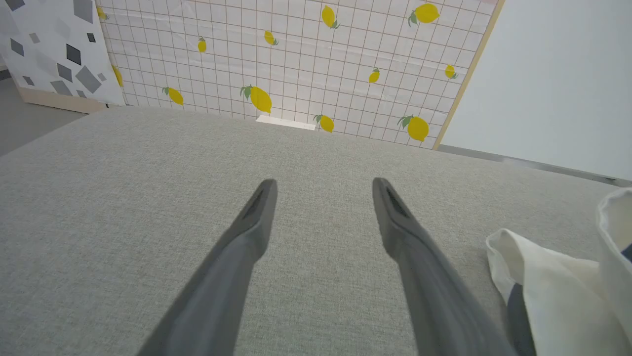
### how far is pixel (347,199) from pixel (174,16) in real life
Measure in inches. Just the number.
32.3

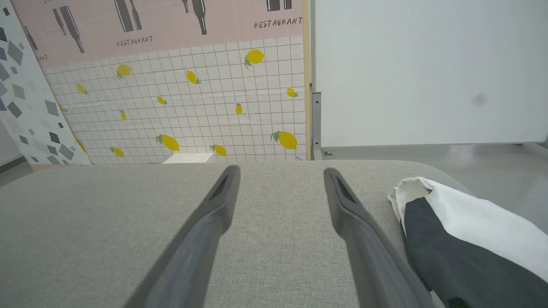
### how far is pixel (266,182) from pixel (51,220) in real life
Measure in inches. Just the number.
13.9

